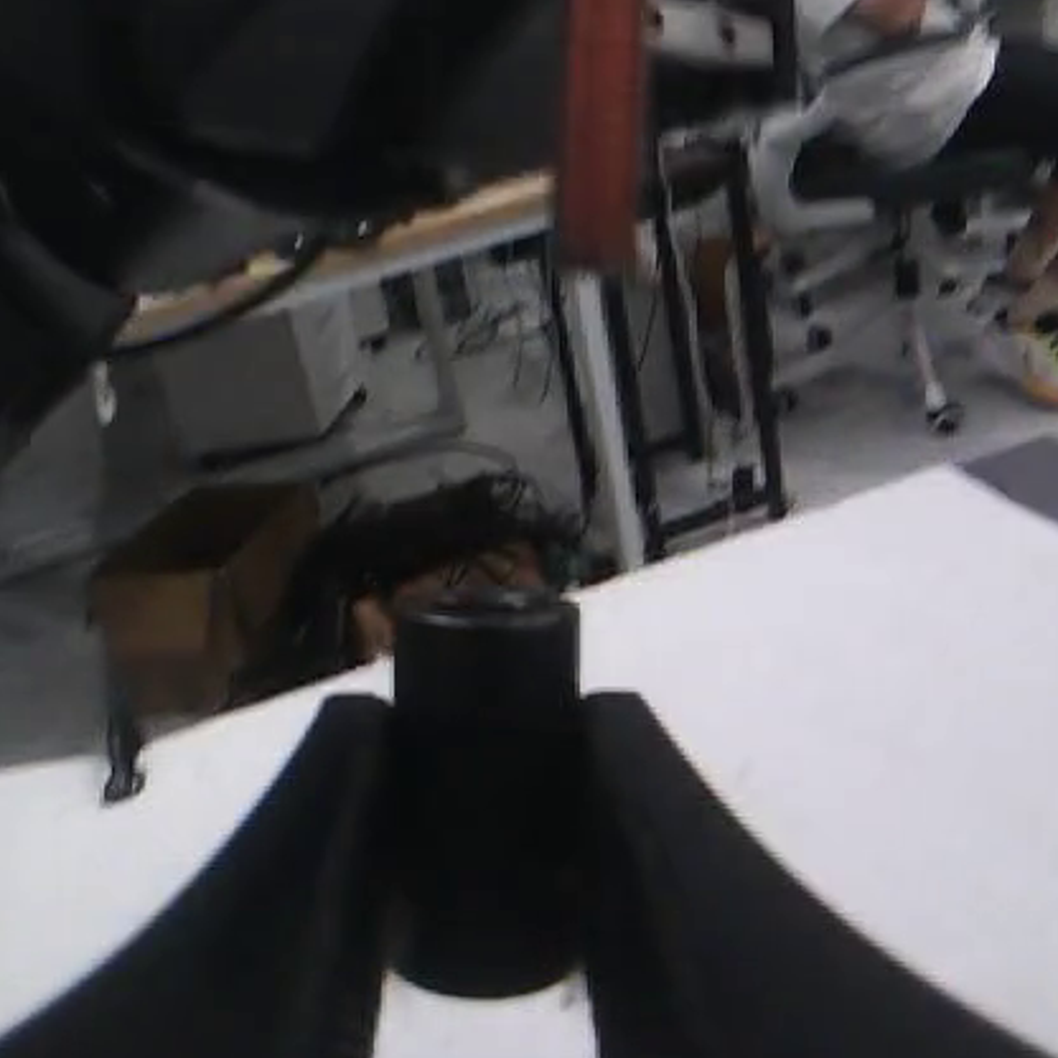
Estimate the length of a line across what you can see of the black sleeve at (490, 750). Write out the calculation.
Physical size ≈ 3.4 cm
Endpoints: (490, 591), (490, 998)
Apparent size = 998 - 591 = 407 px
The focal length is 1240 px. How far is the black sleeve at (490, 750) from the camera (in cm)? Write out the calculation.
Distance = focal length × physical size / apparent size = 1240 × 3.4 / 407 = 10.4 cm
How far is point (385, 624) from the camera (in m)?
1.896
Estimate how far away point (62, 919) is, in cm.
57.5
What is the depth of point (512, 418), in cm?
298.9
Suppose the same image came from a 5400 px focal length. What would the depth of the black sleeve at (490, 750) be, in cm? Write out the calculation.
Distance = focal length × physical size / apparent size = 5400 × 3.4 / 407 = 45.1 cm
